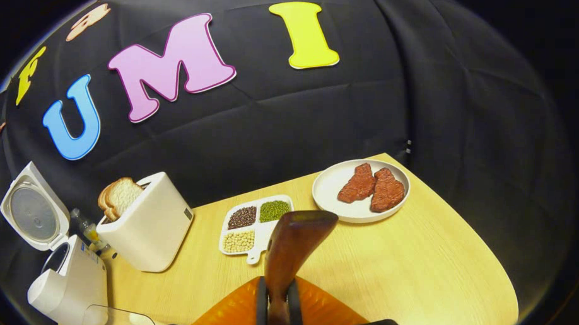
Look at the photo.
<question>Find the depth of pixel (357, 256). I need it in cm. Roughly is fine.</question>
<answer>26 cm, roughly.</answer>
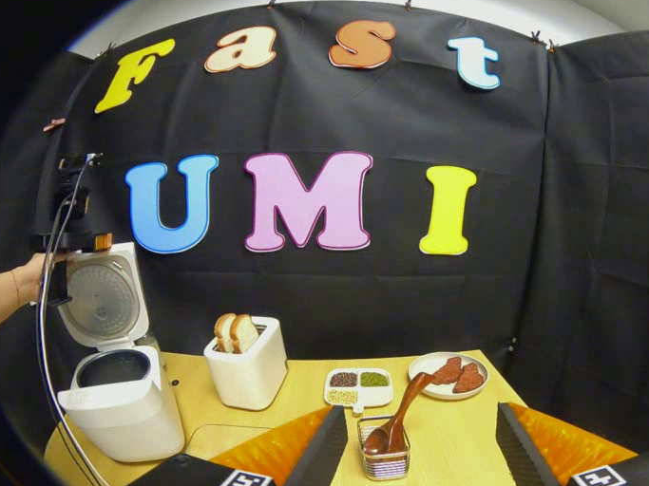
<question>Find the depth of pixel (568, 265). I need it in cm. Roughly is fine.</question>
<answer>72 cm, roughly.</answer>
